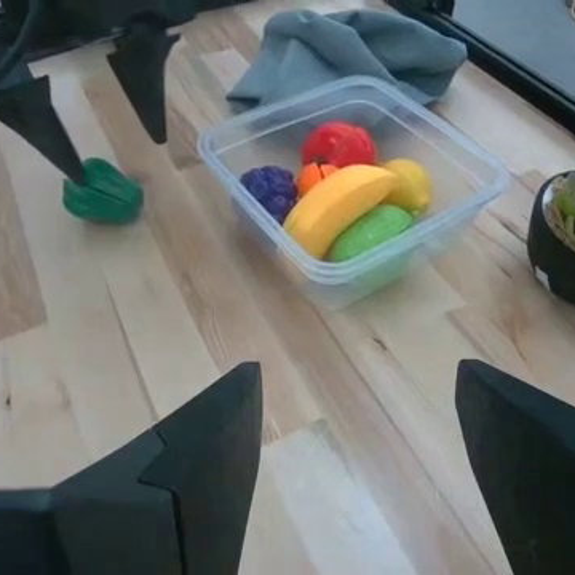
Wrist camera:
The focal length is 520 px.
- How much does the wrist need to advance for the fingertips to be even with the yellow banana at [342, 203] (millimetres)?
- about 236 millimetres
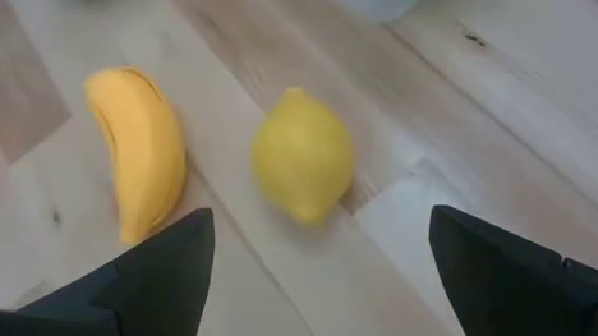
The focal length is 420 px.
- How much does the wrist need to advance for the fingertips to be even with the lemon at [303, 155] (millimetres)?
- about 53 millimetres
